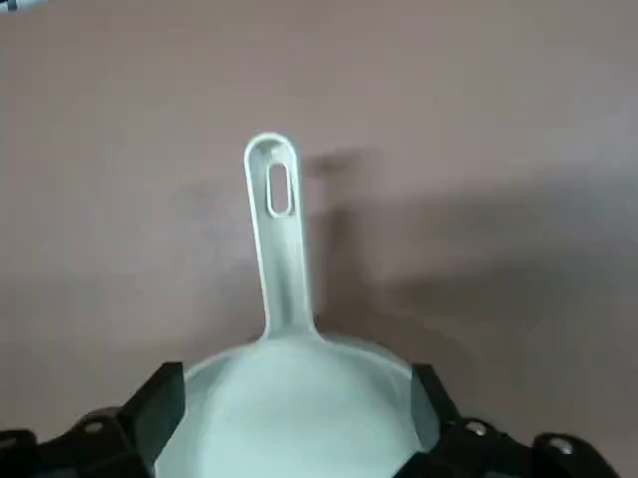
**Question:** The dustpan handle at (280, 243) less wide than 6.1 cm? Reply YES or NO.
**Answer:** YES

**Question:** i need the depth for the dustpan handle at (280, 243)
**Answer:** 24.5 cm

